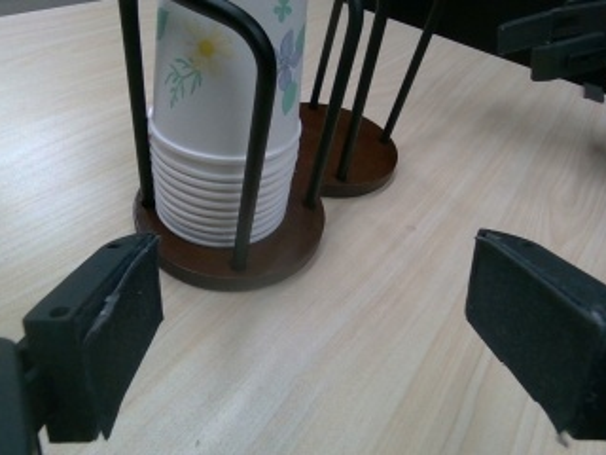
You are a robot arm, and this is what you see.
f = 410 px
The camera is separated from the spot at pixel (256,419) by 0.161 meters.
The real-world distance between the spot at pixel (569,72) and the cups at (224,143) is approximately 0.253 meters.
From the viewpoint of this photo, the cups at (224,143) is 0.166 meters away.
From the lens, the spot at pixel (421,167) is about 0.316 meters away.
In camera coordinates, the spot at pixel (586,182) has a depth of 0.341 meters.
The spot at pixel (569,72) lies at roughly 0.288 meters from the camera.
